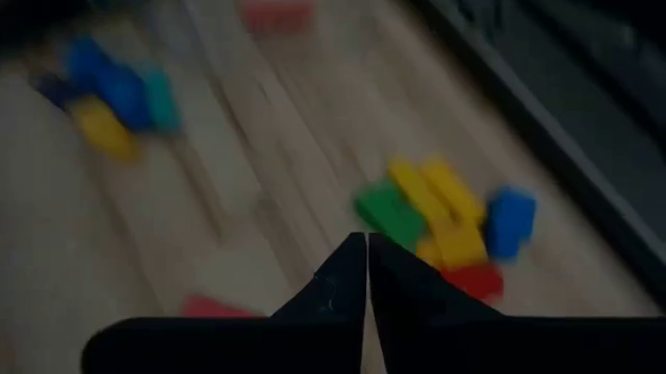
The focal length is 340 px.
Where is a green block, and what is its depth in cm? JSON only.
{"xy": [385, 211], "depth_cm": 29.8}
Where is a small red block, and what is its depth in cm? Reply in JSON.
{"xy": [477, 279], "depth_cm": 28.0}
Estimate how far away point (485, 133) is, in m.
0.351
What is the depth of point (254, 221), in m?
0.329
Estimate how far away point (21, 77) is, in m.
0.384
